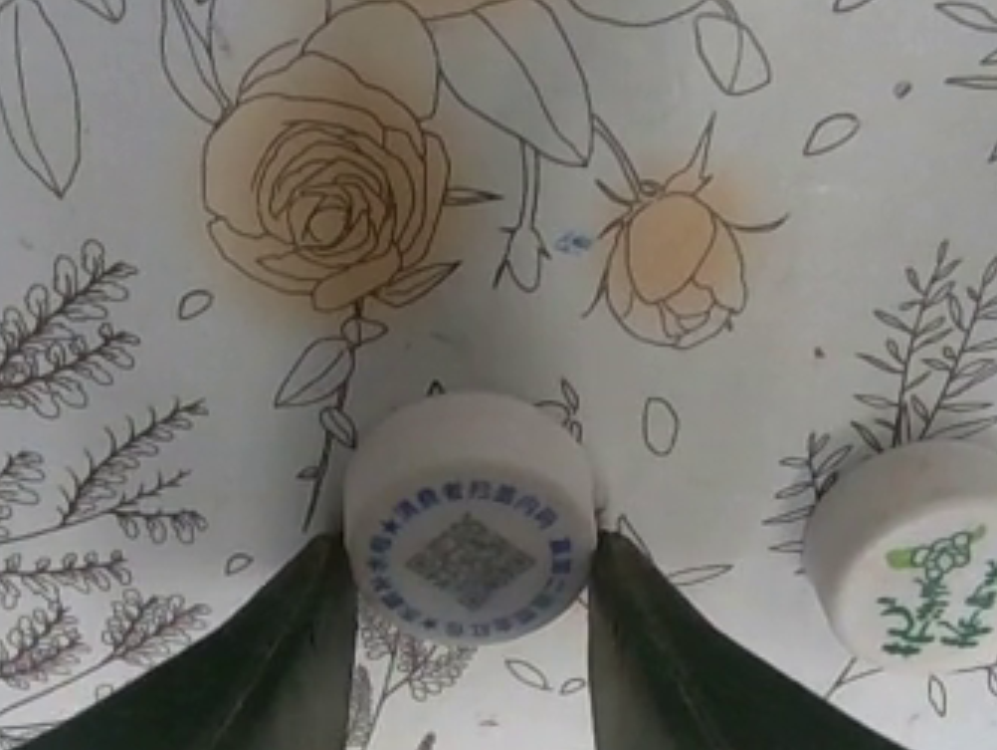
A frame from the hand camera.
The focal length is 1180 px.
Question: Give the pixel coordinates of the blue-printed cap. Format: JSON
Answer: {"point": [470, 539]}

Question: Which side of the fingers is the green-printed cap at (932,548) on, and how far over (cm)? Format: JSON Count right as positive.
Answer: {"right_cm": 5.5}

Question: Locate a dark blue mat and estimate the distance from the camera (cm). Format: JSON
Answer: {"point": null, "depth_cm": null}

